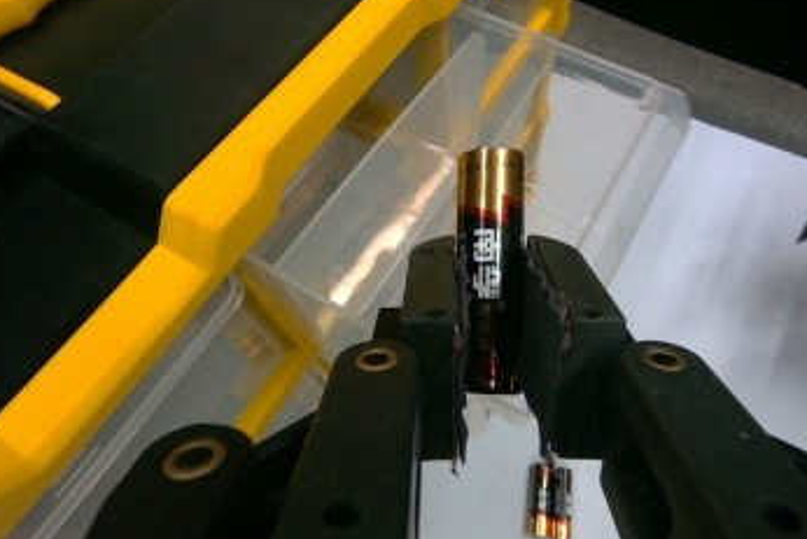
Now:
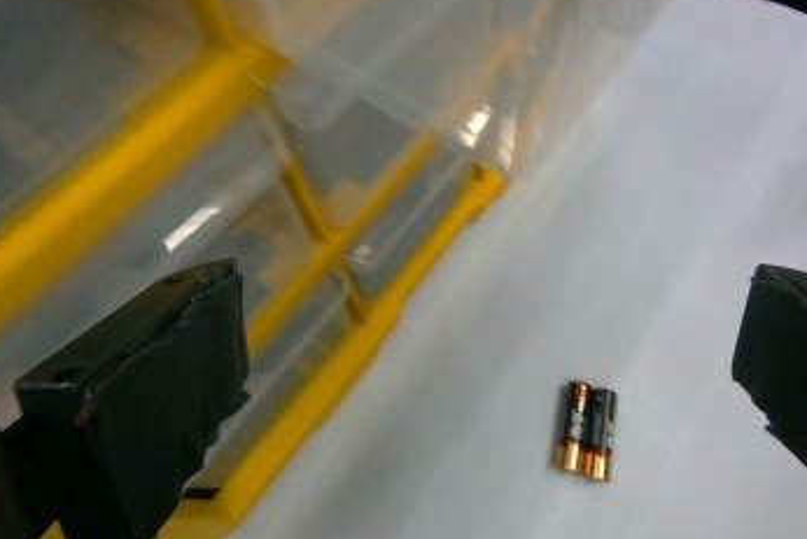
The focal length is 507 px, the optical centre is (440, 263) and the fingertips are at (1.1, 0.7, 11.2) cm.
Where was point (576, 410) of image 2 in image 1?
[542, 487]
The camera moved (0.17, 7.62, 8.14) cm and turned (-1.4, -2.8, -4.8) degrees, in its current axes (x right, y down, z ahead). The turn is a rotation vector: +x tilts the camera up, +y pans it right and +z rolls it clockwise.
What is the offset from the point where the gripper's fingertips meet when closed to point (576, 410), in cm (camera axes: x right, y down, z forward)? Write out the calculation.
Match in image 1: (542, 487)
Lens distortion: small
Corrected for the turn = (542, 487) rotated by (1.4, 2.8, 4.8) degrees = (548, 483)
Parallax in y = 483 − 410 = 73 px
Pixels from centre = 483 − 263 = 220 px
Depth = (focal length × move down − pixels from centre × move ahead) ÷ parallax = (507 × 7.62 − 220 × 8.14) ÷ 73 = (3863.34 − 1790.8) ÷ 73 = 2072.54 ÷ 73 = 28.4 cm
Right of the camera = (x − centre x) × depth ÷ focal length = (576 − 440) × 28.4 ÷ 507 = 7.6 cm
Down from the camera = (y − centre y) × depth ÷ focal length = (410 − 263) × 28.4 ÷ 507 = 8.2 cm
From the fingertips = (right, down, depth) − fingertips = (7.6, 8.2, 28.4) − (1.1, 0.7, 11.2) = (6.5, 7.5, 17.2) cm
Between the fingers? no
